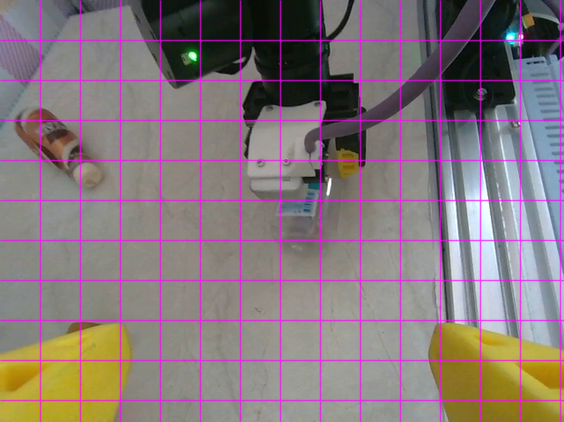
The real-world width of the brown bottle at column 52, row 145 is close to 2 inches.
